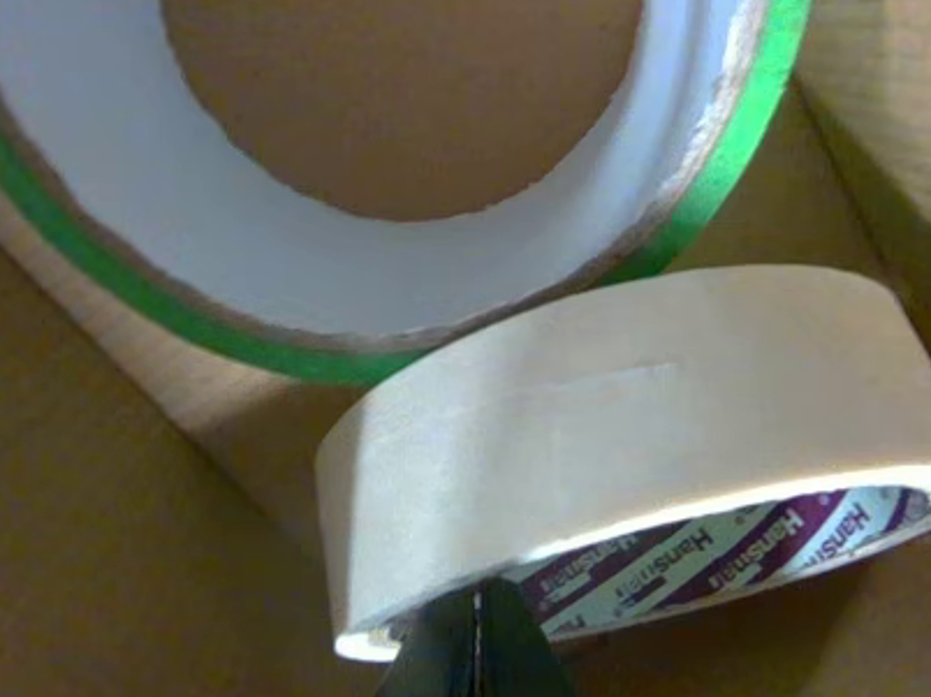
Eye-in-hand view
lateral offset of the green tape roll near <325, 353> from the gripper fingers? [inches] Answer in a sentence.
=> Lining my fingers up with the green tape roll near <325, 353> takes a sideways move of 0.7 in left.
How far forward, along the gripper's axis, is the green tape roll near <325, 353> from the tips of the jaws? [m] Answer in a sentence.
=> The along-axis distance from the fingertips to the green tape roll near <325, 353> works out to 0.011 m.
